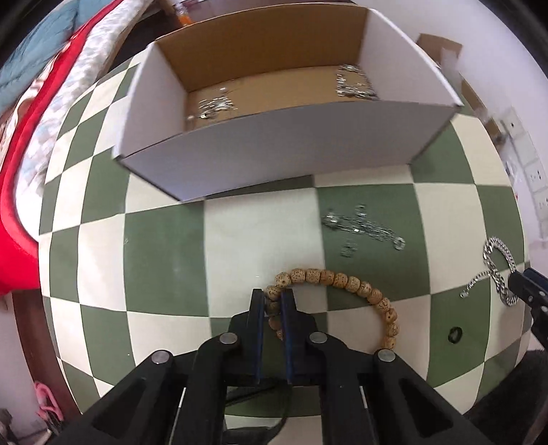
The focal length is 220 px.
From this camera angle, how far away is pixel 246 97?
16.6 cm

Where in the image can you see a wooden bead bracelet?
(341, 281)

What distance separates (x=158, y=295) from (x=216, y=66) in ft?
0.636

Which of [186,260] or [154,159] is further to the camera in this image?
[186,260]

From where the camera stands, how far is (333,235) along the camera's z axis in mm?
135

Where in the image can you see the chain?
(499, 252)

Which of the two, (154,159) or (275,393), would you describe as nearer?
(154,159)

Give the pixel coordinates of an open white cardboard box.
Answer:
[269, 162]

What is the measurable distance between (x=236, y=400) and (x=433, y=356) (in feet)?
0.465

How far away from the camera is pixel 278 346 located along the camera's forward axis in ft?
0.405

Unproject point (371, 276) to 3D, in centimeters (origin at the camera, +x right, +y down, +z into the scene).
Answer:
(6.2, 3.3, 12.7)

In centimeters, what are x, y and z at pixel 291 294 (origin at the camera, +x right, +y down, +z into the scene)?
(0.9, 3.6, 10.5)

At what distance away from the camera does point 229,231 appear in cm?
14.2

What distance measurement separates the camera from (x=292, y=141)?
0.337 ft

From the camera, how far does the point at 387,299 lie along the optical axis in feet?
0.393

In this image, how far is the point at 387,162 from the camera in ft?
0.449

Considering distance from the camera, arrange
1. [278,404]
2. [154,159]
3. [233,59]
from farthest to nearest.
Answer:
[233,59]
[278,404]
[154,159]

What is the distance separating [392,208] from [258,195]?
0.092 meters

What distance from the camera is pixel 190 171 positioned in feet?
0.367

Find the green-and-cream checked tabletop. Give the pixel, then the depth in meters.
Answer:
(161, 245), 0.145 meters

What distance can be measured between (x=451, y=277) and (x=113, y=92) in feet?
1.390
